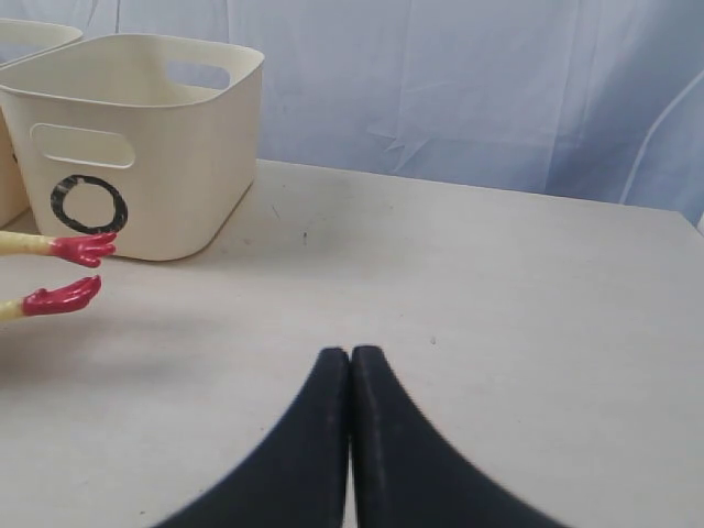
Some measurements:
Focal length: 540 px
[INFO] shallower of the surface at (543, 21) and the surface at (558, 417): the surface at (558, 417)
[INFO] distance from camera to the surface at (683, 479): 33.5 centimeters
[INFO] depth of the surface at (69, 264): 46.8 centimeters
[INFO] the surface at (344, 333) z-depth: 42.2 centimeters
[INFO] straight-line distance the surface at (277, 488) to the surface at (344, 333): 35.8 centimeters
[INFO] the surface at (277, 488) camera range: 6.7 centimeters
